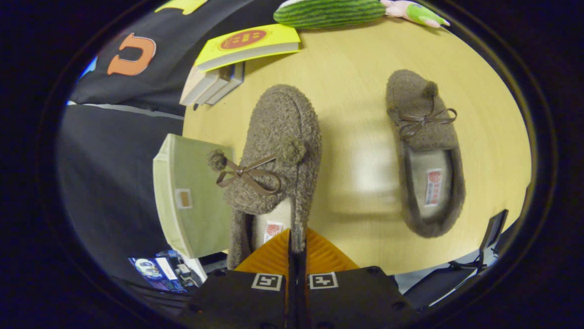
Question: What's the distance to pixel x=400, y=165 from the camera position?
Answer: Somewhere near 19.5 centimeters.

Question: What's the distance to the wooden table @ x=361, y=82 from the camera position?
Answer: Somewhere near 23.4 centimeters.

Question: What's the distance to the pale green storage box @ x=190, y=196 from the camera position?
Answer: Somewhere near 25.0 centimeters.

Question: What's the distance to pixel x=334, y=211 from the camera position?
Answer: Somewhere near 24.5 centimeters.

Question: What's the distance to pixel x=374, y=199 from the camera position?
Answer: Somewhere near 21.3 centimeters.

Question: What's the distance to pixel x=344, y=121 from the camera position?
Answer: Somewhere near 24.7 centimeters.

